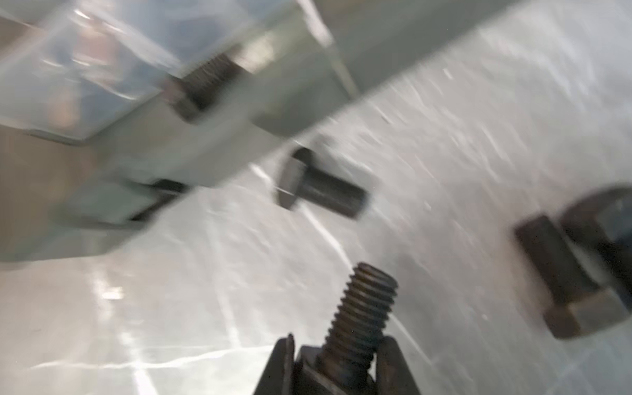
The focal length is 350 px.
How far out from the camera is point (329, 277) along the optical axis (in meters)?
0.147

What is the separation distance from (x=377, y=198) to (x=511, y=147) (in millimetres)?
54

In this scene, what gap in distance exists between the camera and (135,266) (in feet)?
0.593

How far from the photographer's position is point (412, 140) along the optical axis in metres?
0.141

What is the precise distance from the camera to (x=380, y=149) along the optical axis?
0.145 metres

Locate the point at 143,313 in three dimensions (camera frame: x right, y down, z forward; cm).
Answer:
(-8.0, 5.0, 17.6)

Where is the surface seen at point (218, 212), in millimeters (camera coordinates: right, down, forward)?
(-45, 6, 168)

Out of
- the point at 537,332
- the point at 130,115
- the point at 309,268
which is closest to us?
the point at 537,332

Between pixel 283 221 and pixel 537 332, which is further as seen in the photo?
pixel 283 221

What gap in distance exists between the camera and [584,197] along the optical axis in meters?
0.114

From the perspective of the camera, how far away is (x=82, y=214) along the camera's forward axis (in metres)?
0.134

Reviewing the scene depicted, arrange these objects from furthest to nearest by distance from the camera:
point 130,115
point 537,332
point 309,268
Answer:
point 130,115
point 309,268
point 537,332

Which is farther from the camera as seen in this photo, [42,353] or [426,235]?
[42,353]

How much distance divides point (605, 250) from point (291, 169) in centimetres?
10.6

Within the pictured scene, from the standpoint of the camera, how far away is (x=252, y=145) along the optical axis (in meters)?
0.140

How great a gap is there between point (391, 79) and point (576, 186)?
0.078m

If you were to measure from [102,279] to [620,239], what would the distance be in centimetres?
21.5

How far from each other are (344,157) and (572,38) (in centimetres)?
9.9

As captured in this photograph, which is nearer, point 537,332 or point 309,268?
point 537,332

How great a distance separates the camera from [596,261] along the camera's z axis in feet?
0.372

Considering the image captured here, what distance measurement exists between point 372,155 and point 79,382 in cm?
17.1

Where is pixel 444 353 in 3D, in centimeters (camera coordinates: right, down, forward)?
(4.7, 5.2, 13.0)

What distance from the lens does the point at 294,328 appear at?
0.492 ft
